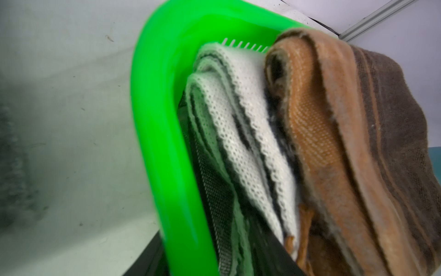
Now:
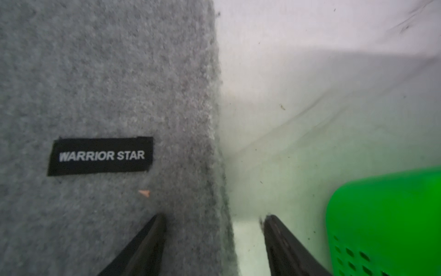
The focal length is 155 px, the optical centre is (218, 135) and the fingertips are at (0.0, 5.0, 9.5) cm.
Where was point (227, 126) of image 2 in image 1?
[25, 48]
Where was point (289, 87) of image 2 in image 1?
[117, 21]
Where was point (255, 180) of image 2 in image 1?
[74, 107]
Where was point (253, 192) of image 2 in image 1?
[71, 118]
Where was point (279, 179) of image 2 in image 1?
[107, 105]
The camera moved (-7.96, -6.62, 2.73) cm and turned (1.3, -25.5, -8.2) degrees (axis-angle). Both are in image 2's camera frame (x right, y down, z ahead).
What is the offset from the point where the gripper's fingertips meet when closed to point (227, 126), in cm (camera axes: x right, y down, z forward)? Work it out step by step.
Match in image 1: (25, 48)
Lens distortion: small
Corrected for the turn = (25, 48) rotated by (-1.3, 25.5, 8.2) degrees = (153, 63)
Disparity in x = 153 − 227 = -74 px
Pixels from centre = 153 − 218 = -65 px
Depth = (focal length × move right − pixels from centre × move ahead) ÷ disparity = (155 × (-7.96) − (-65) × 2.73) ÷ (-74) = (-1233.8 − (-177.45)) ÷ (-74) = -1056.35 ÷ (-74) = 14.3 cm
Right of the camera = (x − centre x) × depth ÷ focal length = (227 − 218) × 14.3 ÷ 155 = 0.8 cm
Down from the camera = (y − centre y) × depth ÷ focal length = (126 − 135) × 14.3 ÷ 155 = -0.8 cm
Offset = (right, down, depth) − fingertips = (0.8, -0.8, 14.3) − (0.0, 5.0, 9.5) = (0.8, -5.8, 4.8) cm
Between the fingers? no
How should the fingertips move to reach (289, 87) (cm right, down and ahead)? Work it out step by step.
Match in image 1: (117, 21)
Lens distortion: small
Corrected for the turn = (117, 21) rotated by (-1.3, 25.5, 8.2) degrees = (212, 35)
Disparity in x = 212 − 289 = -77 px
Pixels from centre = 212 − 218 = -6 px
Depth = (focal length × move right − pixels from centre × move ahead) ÷ disparity = (155 × (-7.96) − (-6) × 2.73) ÷ (-77) = (-1233.8 − (-16.38)) ÷ (-77) = -1217.42 ÷ (-77) = 15.8 cm
Right of the camera ≈ 7.2 cm
Down from the camera ≈ -4.6 cm
Offset = (right, down, depth) − fingertips = (7.2, -4.6, 15.8) − (0.0, 5.0, 9.5) = (7.2, -9.6, 6.3) cm
Between the fingers? no
